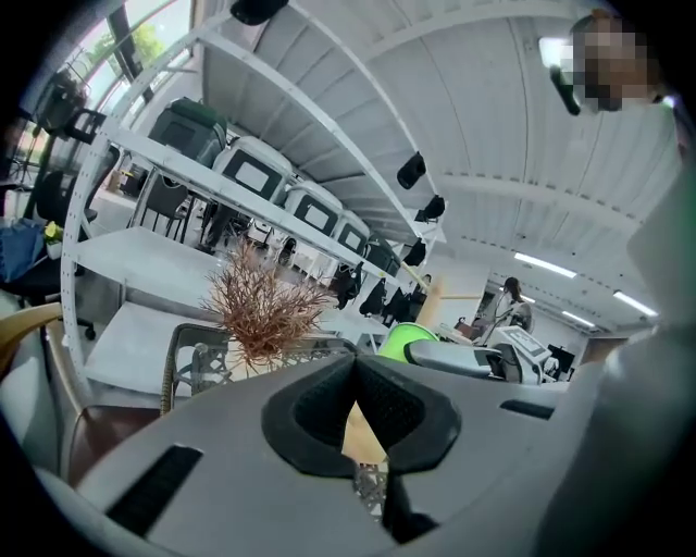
the dried spiky plant seen at x=261, y=305 z-depth:
22.1 cm
the surface at x=462, y=313 camera distance:
374.1 cm
camera-to-surface at x=499, y=240 distance:
265.3 cm
camera depth of the surface at x=413, y=380:
7.0 cm
the dried spiky plant seen at x=261, y=305 ↔ the surface at x=462, y=313 distance:
474.2 cm
Distance (the surface at x=456, y=193, the surface at x=476, y=174):
50.5 cm
